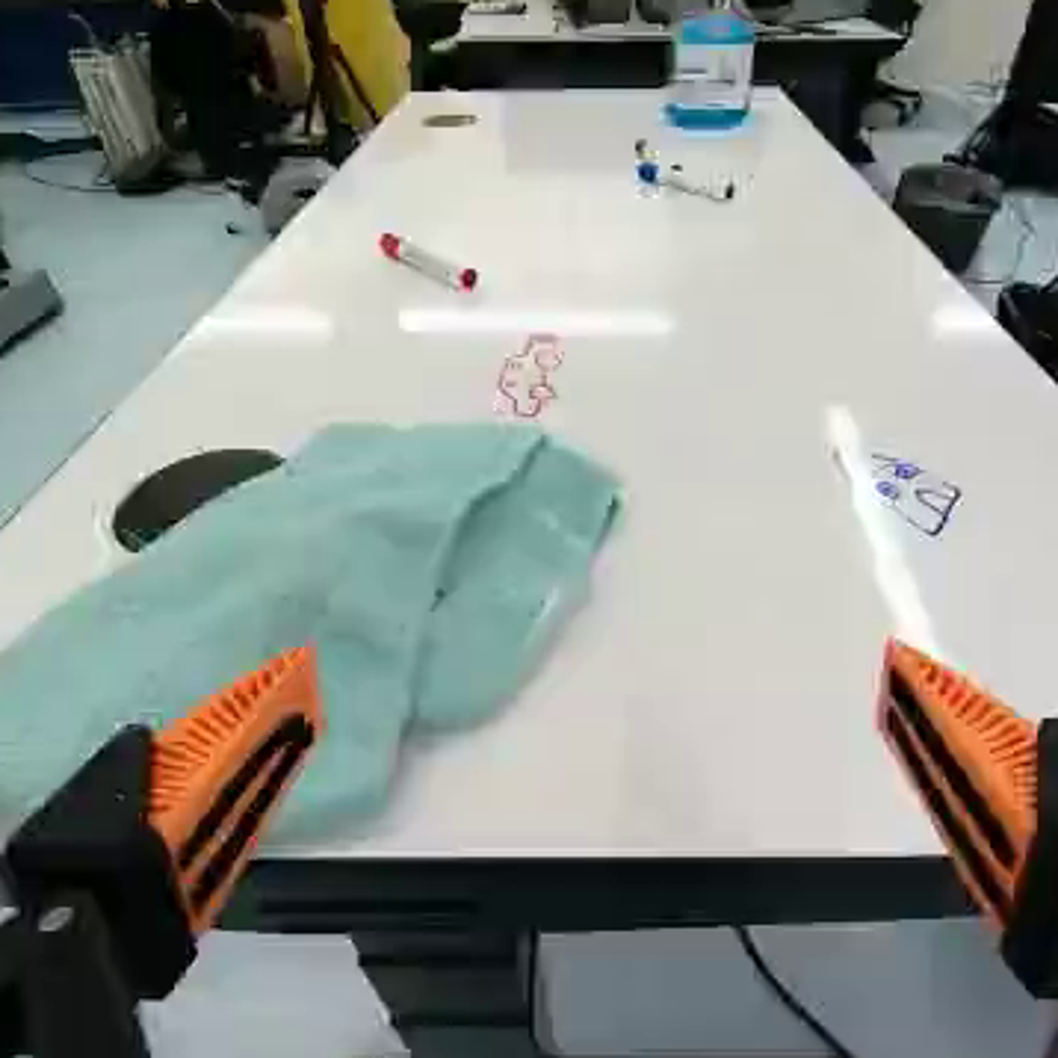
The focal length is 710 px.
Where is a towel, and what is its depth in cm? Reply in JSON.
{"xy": [347, 583], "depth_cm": 27.1}
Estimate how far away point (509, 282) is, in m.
0.58
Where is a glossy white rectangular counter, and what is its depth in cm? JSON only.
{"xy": [716, 716], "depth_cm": 26.8}
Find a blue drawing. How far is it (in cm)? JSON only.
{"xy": [914, 492], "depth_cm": 37.4}
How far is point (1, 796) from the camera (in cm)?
20.9
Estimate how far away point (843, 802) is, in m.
0.24
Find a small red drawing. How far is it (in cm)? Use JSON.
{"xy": [527, 379], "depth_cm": 46.0}
